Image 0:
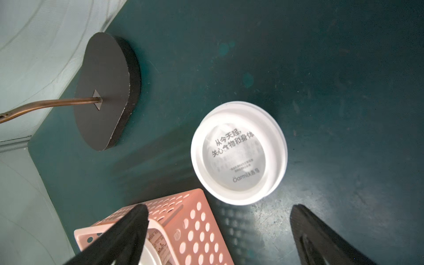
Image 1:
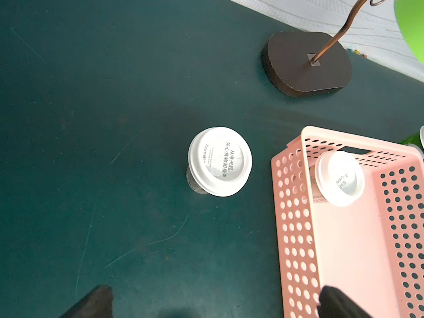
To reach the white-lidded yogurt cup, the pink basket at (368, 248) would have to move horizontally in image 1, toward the left.
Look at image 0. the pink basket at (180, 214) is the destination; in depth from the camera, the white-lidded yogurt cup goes farther
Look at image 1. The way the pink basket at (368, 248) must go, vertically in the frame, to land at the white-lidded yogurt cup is up.
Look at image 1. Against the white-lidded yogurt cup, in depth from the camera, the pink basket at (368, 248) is farther.
